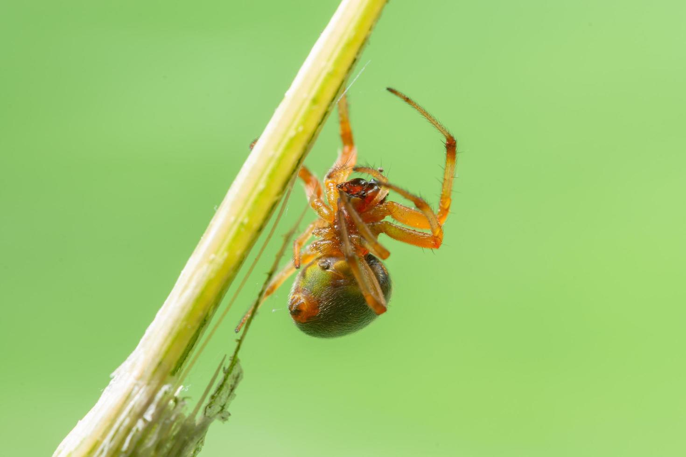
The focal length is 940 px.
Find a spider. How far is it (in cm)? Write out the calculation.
Location: (353, 238)
Endpoints: (306, 332), (425, 110)
Apparent size = √((425 − 306)² + (332 − 110)²) = 252 px
Real size ≈ 1.1 cm
Distance from the camera = focal length × real size ÷ apparent size = 940 × 1.1 ÷ 252 = 4.1 cm
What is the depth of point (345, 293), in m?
0.04
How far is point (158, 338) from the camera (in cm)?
2.7
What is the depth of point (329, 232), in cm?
4.1
